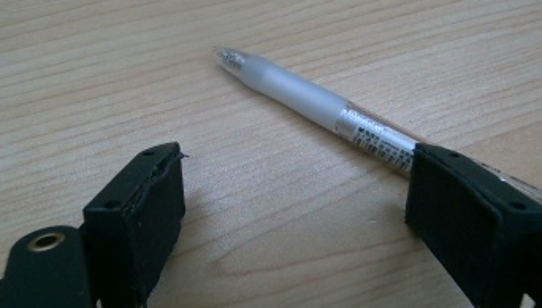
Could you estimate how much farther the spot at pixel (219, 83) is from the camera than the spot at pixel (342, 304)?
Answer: Roughly 3.4 cm
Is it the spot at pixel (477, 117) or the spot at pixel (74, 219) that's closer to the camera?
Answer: The spot at pixel (74, 219)
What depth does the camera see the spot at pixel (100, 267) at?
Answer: Roughly 6.8 cm
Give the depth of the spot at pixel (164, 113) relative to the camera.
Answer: Roughly 12.5 cm
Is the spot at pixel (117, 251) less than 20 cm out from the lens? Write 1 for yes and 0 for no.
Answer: 1
